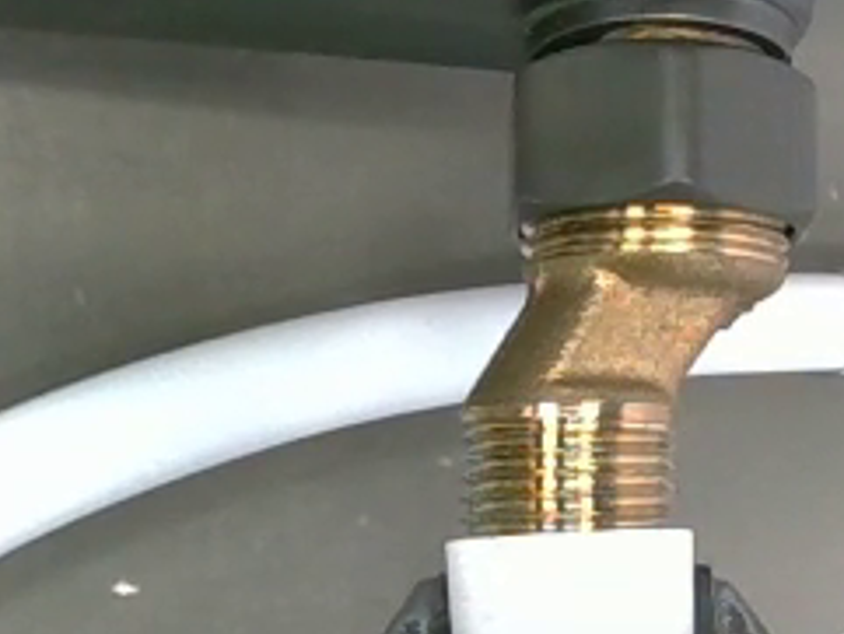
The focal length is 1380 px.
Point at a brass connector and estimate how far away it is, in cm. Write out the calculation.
Location: (572, 408)
Endpoints: (551, 529), (678, 206)
Span in pixels = √((678 − 551)² + (529 − 206)²) = 347 px
Physical span ≈ 3.0 cm
Distance = focal length × physical span / span in pixels = 1380 × 3.0 / 347 = 11.9 cm
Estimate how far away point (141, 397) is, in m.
0.15
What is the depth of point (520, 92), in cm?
12.7
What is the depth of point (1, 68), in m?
0.15
